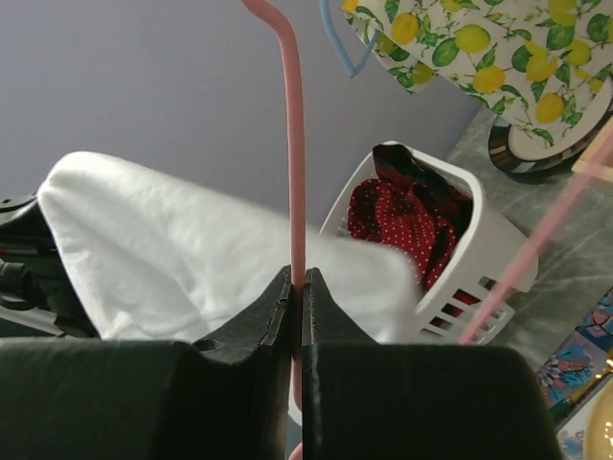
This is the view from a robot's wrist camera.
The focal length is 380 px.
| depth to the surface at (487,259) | 43.4cm |
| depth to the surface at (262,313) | 9.4cm |
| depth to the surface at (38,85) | 65.8cm |
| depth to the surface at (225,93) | 71.6cm |
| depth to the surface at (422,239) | 52.5cm |
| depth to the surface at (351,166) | 81.0cm |
